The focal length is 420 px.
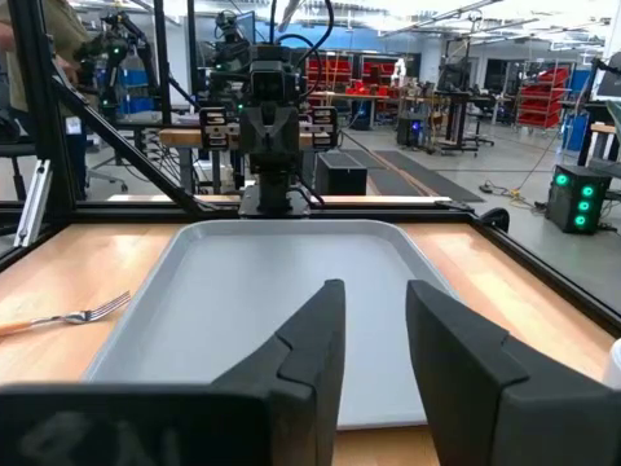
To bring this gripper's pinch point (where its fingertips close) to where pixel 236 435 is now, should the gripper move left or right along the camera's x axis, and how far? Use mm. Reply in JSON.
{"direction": "left", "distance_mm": 23}

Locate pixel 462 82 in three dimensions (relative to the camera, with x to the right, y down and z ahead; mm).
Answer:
(1928, -1907, 5186)

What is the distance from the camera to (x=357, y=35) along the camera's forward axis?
16.748 ft

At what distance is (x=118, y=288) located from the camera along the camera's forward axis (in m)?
0.524

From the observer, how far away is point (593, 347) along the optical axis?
0.408 m

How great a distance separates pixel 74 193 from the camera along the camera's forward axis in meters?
0.761

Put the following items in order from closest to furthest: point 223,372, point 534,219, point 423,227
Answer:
point 223,372 → point 423,227 → point 534,219

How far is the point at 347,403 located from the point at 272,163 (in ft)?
1.596

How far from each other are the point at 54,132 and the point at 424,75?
524.4 centimetres

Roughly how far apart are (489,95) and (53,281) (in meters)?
5.603

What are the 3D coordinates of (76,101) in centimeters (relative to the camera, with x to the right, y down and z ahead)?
(-38.1, -21.5, 70.5)

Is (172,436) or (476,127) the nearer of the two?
(172,436)

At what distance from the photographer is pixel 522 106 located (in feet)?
17.217

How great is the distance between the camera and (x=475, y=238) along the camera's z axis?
0.716 metres

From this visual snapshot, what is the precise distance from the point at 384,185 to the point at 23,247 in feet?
10.811

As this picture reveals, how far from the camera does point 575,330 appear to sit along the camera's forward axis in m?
0.439

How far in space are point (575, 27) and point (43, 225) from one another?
19.442 ft

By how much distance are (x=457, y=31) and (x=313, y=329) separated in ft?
19.149

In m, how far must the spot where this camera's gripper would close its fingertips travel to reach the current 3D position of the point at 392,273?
0.469

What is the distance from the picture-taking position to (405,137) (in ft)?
17.805

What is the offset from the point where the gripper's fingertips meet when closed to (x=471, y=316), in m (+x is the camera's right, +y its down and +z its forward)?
(0.016, -0.002, -0.025)

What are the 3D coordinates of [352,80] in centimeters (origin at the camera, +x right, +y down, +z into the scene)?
(53.5, -190.5, 523.4)

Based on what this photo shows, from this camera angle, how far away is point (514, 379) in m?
0.059

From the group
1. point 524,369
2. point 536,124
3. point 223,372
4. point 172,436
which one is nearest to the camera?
point 172,436

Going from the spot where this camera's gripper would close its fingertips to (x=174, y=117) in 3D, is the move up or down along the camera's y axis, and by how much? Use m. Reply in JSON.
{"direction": "up", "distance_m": 0.652}

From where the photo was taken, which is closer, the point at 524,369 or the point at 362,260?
the point at 524,369

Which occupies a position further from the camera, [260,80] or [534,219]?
[534,219]
